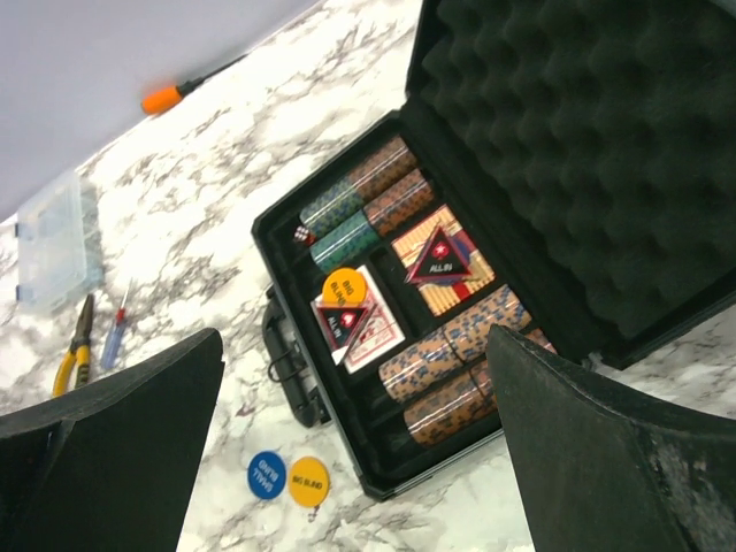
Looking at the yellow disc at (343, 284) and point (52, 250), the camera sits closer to the yellow disc at (343, 284).
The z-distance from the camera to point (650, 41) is 23.6cm.
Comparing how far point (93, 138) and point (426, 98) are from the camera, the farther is point (93, 138).
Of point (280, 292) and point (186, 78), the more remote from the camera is point (186, 78).
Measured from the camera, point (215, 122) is 65.4cm away.
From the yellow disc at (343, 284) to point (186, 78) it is 47.0cm.
